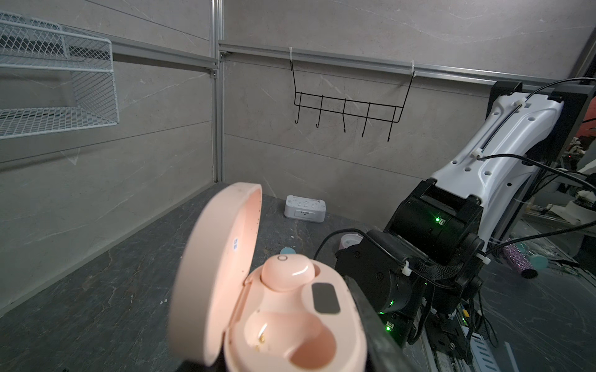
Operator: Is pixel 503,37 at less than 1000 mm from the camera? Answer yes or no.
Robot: Yes
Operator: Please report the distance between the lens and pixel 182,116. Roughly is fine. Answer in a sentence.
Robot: The distance between the camera and pixel 182,116 comes out to 671 mm.
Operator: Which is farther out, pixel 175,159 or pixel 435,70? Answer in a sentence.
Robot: Comparing pixel 435,70 and pixel 175,159, the more distant object is pixel 175,159.
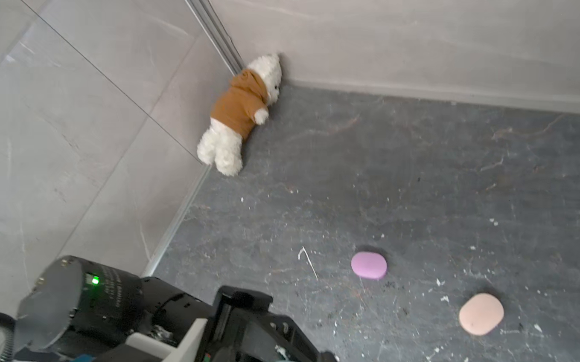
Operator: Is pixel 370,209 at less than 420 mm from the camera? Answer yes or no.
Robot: No
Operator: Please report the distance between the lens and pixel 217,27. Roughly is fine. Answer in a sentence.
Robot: The distance between the camera and pixel 217,27 comes out to 774 mm.
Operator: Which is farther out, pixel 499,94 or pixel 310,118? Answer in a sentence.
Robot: Comparing pixel 310,118 and pixel 499,94, the more distant object is pixel 310,118.
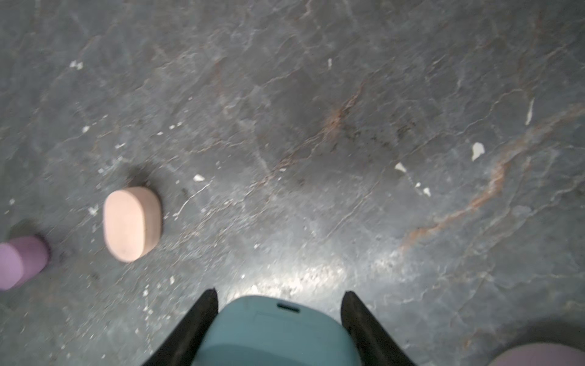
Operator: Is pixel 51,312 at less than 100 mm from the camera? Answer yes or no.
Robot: No
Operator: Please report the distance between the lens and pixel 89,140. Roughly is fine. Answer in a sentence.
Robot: The distance between the camera and pixel 89,140 comes out to 195 mm.
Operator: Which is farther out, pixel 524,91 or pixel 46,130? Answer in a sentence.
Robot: Comparing pixel 46,130 and pixel 524,91, the more distant object is pixel 46,130.
